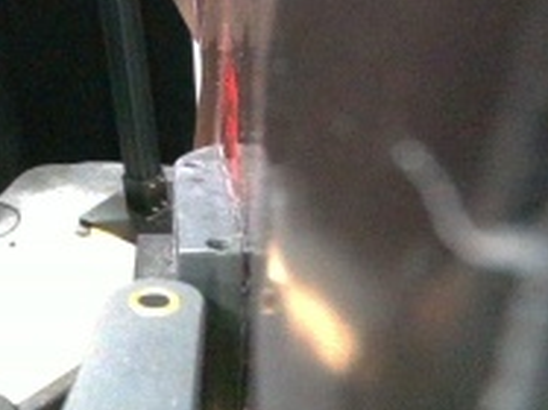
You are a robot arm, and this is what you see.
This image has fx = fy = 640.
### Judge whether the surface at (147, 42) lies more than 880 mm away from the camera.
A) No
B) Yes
B)

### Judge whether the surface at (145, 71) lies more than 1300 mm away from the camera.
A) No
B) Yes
B)

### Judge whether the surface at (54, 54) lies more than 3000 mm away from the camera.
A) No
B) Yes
A)

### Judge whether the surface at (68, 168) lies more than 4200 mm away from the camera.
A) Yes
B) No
B)

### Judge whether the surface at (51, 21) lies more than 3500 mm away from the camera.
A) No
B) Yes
A)

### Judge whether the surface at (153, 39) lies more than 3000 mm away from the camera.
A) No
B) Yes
A)

